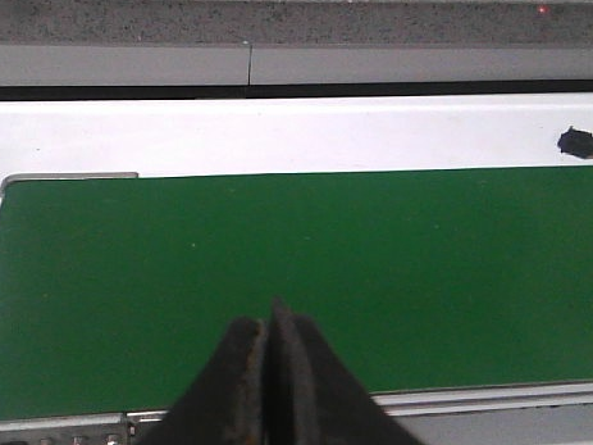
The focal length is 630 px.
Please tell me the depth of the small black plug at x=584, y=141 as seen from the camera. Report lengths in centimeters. 54.5cm.
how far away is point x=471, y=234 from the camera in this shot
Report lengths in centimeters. 37.7cm.
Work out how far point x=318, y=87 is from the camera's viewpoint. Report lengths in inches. 22.3in.
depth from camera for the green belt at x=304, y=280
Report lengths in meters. 0.341m.
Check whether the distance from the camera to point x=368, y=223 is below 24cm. No.
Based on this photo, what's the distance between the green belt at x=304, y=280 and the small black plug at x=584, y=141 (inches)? 12.9in.
